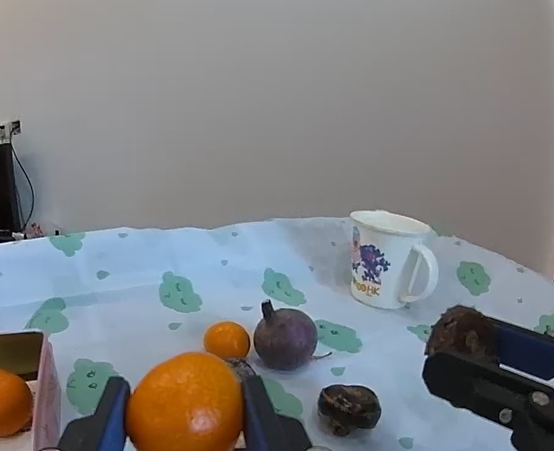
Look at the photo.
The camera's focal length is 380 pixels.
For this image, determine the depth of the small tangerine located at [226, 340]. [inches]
Approximately 11 in.
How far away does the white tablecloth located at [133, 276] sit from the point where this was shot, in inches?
That's 15 in.
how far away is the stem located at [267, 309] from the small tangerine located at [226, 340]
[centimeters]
Somewhere around 4 cm.
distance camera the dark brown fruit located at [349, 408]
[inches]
8 in, roughly.
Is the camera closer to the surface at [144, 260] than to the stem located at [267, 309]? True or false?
False.
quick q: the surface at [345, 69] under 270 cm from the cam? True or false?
True.
